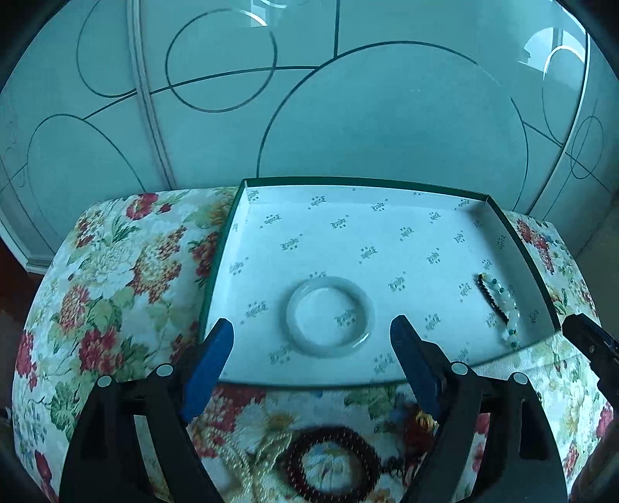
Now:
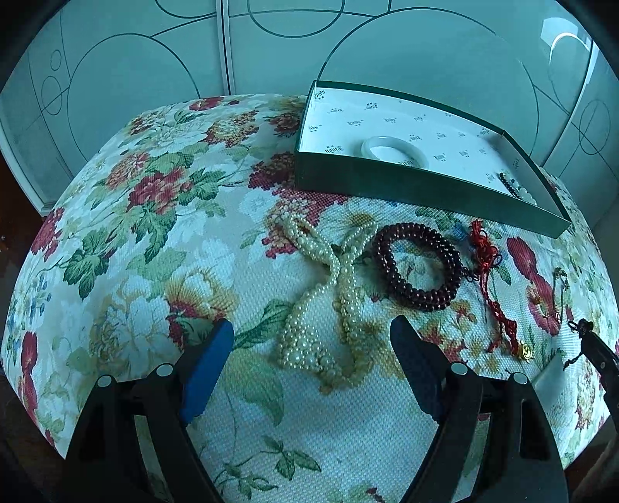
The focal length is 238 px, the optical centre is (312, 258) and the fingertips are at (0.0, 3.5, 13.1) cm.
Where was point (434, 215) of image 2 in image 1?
[368, 400]
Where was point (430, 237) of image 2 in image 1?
[351, 442]
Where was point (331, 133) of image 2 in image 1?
[258, 272]
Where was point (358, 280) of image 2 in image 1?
[273, 482]
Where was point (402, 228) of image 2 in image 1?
[318, 438]
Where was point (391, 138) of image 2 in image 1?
[330, 278]
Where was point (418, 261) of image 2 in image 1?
[336, 461]
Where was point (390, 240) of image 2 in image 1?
[306, 448]
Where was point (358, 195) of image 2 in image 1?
[277, 388]
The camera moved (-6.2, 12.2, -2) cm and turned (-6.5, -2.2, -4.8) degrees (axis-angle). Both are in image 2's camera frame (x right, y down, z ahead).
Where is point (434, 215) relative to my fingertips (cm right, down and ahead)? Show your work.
Same point in image 1: (368, 400)
Lens distortion: too large to triangulate
Depth by eye ≈ 17.4 cm
Right of the camera ≈ 10.0 cm
Down from the camera ≈ -3.5 cm
Offset = (right, down, depth) − fingertips = (10.0, -3.5, 17.4) − (0.0, 3.5, 13.1) = (10.0, -7.0, 4.3) cm
Would closing now pinch that exact spot? no
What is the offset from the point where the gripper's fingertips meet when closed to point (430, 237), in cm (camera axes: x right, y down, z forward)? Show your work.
Same point in image 1: (351, 442)
Lens distortion: too large to triangulate
Depth by eye ≈ 15.1 cm
Right of the camera ≈ 8.2 cm
Down from the camera ≈ -1.5 cm
Offset = (right, down, depth) − fingertips = (8.2, -1.5, 15.1) − (0.0, 3.5, 13.1) = (8.2, -5.0, 2.0) cm
Would closing now pinch that exact spot? no
